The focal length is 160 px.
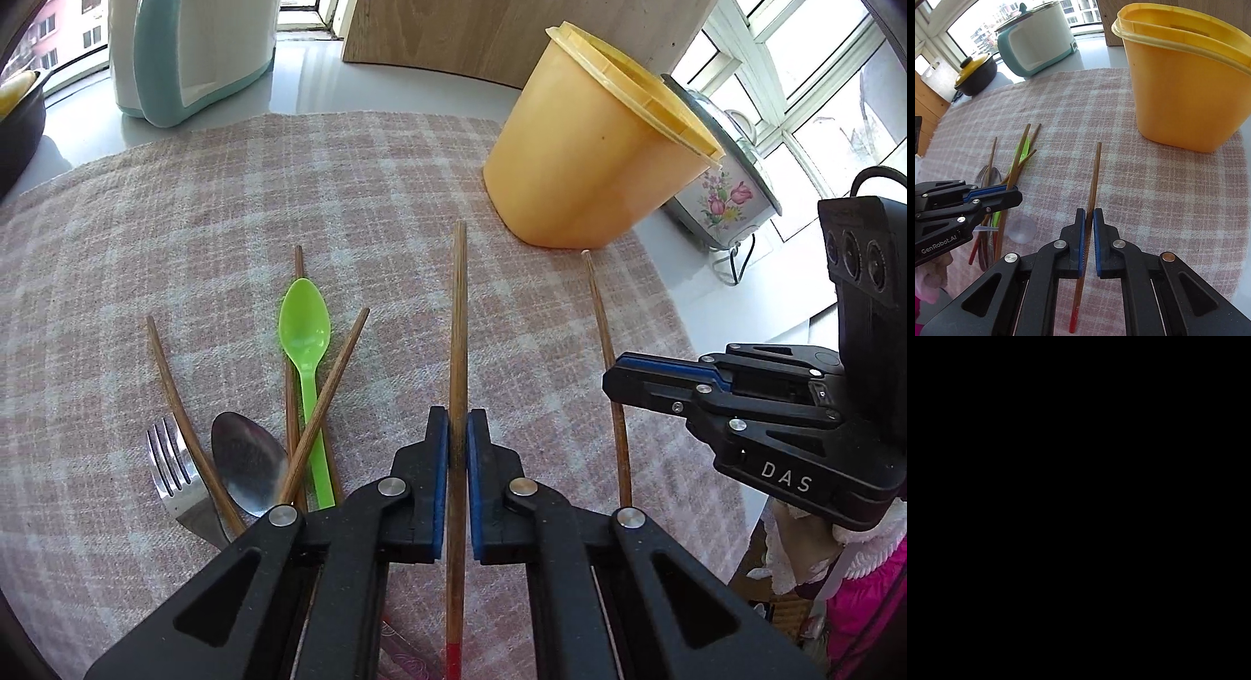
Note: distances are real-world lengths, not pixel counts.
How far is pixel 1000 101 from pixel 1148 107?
1.061 ft

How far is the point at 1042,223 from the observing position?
179 millimetres

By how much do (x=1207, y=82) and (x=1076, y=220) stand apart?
13.1 centimetres

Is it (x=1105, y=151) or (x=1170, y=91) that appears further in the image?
(x=1105, y=151)

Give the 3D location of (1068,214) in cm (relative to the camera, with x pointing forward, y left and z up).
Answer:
(17.5, 1.7, -5.3)

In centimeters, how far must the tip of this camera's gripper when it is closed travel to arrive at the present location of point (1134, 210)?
5.6

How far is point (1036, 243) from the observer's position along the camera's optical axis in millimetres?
171

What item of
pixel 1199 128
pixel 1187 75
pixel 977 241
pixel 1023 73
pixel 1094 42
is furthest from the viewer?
pixel 1094 42

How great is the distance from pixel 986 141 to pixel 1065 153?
18.3cm

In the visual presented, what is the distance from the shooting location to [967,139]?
298mm

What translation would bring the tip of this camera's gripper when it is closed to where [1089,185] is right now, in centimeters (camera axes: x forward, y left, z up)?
(5.4, -0.1, 2.0)

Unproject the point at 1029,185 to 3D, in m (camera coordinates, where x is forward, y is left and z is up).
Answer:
(0.204, 0.072, -0.023)

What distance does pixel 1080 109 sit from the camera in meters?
0.23

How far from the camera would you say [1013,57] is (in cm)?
23.5

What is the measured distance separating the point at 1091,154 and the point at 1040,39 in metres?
0.28

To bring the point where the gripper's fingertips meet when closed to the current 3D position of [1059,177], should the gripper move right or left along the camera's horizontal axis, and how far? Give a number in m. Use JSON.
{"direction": "left", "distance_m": 0.035}

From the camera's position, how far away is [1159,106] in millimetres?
118

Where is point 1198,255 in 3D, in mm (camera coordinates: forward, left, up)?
(117, -121, -93)

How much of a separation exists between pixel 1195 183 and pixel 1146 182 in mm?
61

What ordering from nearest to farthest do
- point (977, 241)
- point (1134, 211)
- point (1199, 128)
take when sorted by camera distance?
point (1199, 128) < point (1134, 211) < point (977, 241)

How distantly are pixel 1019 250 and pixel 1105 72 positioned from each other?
31.7 cm

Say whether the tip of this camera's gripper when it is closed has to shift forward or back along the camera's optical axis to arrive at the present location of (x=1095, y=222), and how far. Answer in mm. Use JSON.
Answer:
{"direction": "back", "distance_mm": 25}

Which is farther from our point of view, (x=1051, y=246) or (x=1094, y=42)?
(x=1094, y=42)

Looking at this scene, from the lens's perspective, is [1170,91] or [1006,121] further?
[1006,121]

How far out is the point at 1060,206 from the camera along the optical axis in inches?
7.13

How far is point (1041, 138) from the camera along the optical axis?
22.7cm

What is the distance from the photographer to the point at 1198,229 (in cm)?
12.7
